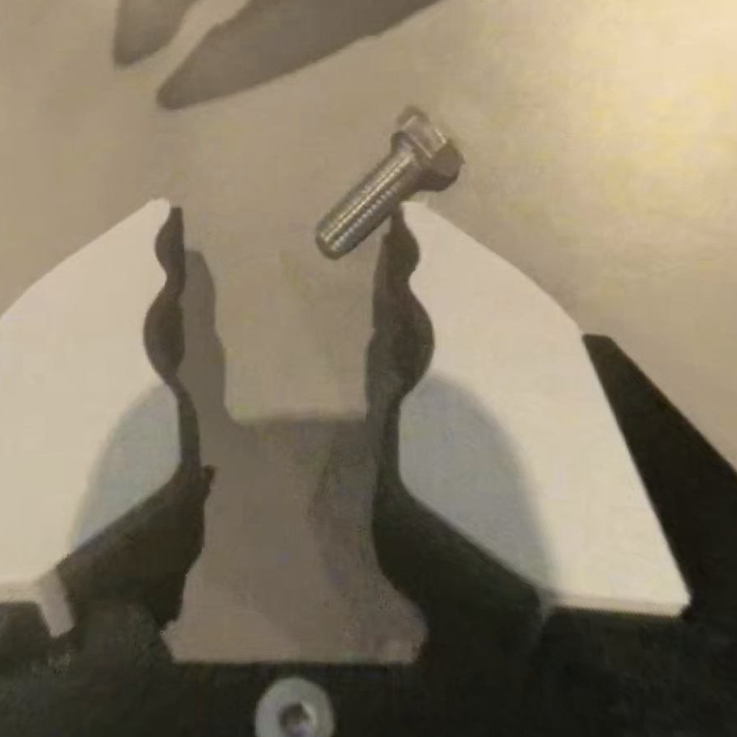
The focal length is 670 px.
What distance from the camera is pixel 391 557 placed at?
8.2 cm

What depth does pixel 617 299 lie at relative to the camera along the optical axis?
6.07 inches

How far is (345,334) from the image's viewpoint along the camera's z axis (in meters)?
0.17

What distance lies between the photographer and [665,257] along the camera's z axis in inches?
5.95

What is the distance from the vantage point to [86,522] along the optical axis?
68 millimetres

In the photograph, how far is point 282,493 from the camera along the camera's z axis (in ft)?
0.57

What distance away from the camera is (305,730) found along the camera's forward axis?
0.190ft
